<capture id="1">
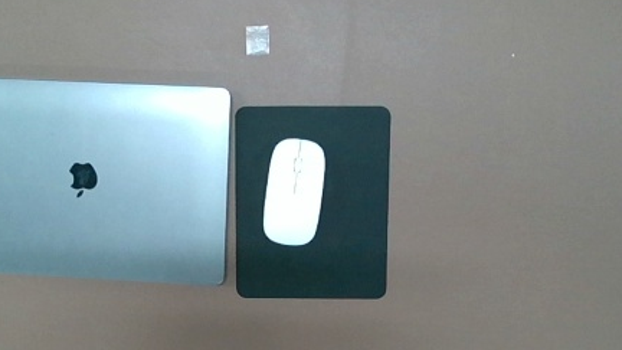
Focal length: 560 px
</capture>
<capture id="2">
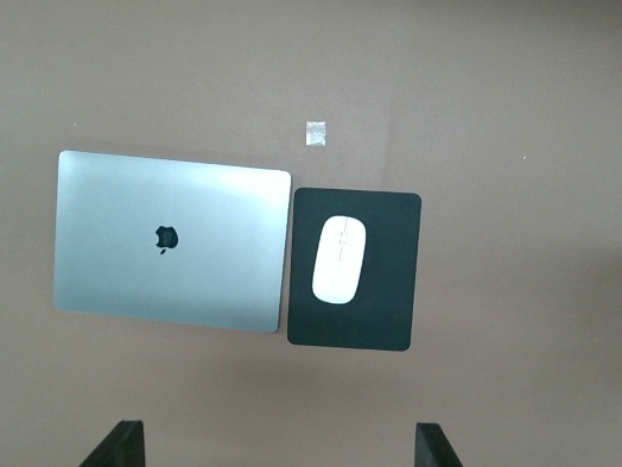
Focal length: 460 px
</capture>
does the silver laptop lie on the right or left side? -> left
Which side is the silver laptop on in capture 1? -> left
